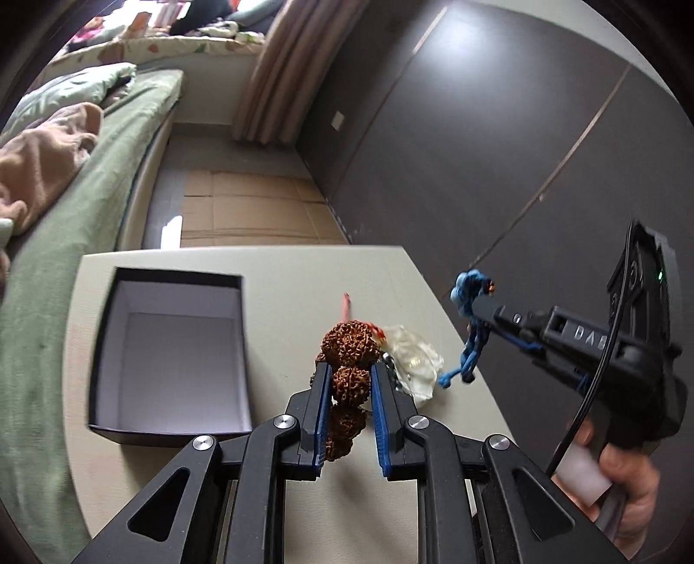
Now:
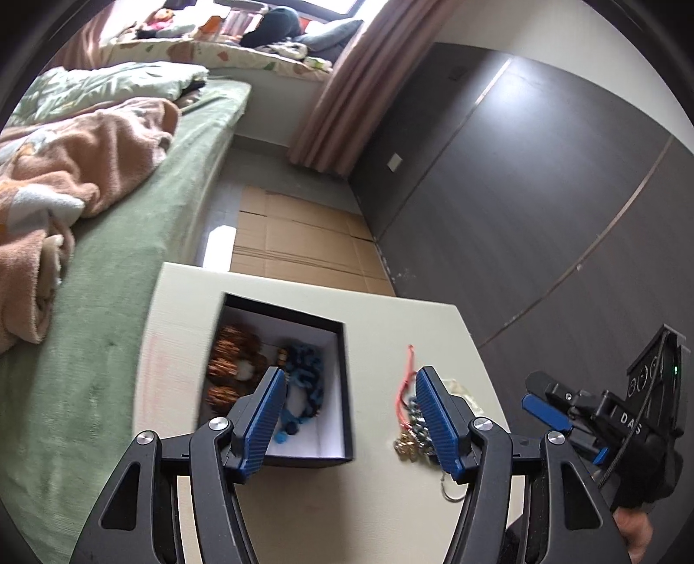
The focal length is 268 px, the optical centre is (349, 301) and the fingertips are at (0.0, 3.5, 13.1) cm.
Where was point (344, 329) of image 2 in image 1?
[243, 282]
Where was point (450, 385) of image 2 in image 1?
[398, 333]
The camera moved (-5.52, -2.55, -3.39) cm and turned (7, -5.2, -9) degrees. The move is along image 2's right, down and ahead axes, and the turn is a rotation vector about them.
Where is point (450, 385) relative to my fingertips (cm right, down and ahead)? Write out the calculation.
In image 1: (398, 333)
Lens distortion: too large to triangulate
Depth by eye ~ 31.7 cm
Right of the camera ~ 13.1 cm
Down from the camera ~ 10.8 cm
Offset = (right, down, depth) - fingertips = (13.1, 10.8, 31.7) - (0.0, 3.5, 13.1) = (13.1, 7.3, 18.6) cm
Between the fingers? no
